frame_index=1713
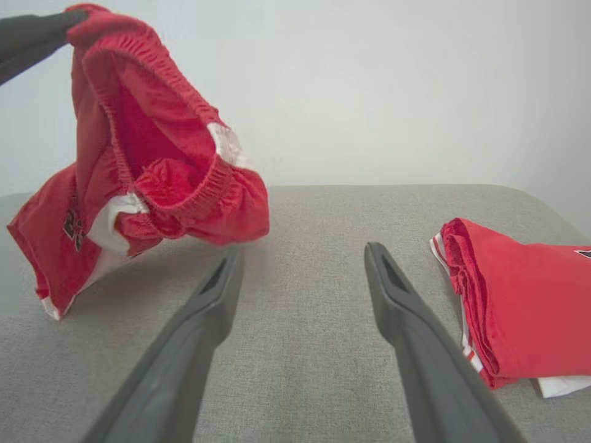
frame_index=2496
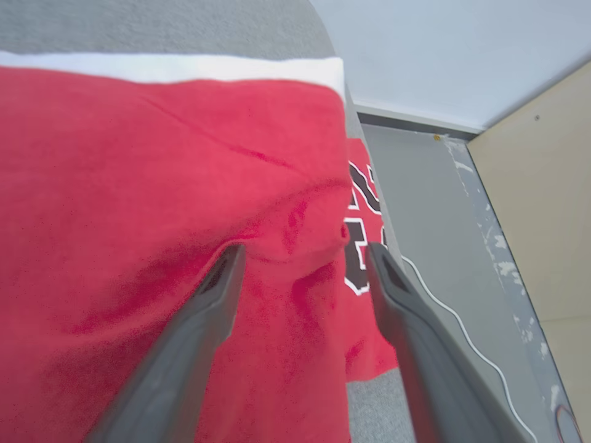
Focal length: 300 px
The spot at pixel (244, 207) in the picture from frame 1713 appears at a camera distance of 22.1 cm.
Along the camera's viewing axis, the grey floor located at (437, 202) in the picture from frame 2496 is 76.7 cm out.
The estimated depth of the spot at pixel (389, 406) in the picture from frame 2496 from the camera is 17.7 cm.
